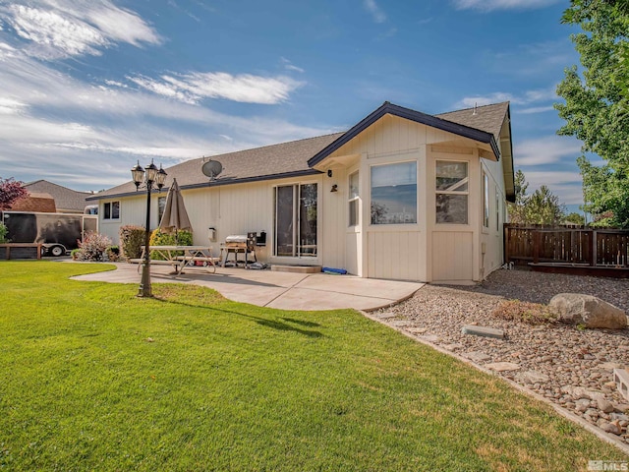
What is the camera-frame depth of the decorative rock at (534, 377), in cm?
297.1
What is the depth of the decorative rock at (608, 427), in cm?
222.1
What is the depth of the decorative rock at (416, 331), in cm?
424.2
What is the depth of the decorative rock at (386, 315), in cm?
489.8
